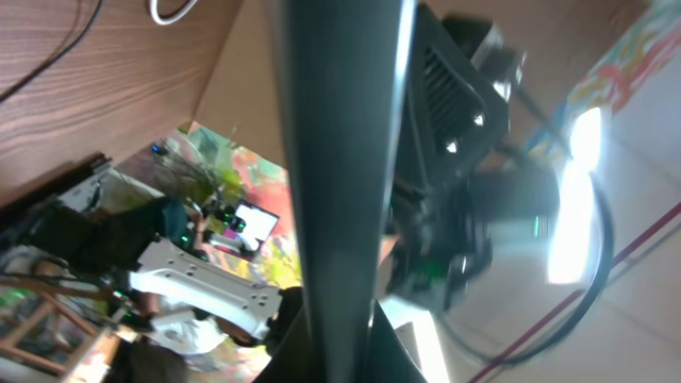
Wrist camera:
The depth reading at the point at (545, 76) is 0.840 meters.
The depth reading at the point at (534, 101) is 0.870 meters.
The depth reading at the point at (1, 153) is 0.362 meters.
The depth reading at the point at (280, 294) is 0.491 meters.
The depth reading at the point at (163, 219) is 1.651 meters.
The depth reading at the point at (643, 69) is 2.353 meters.
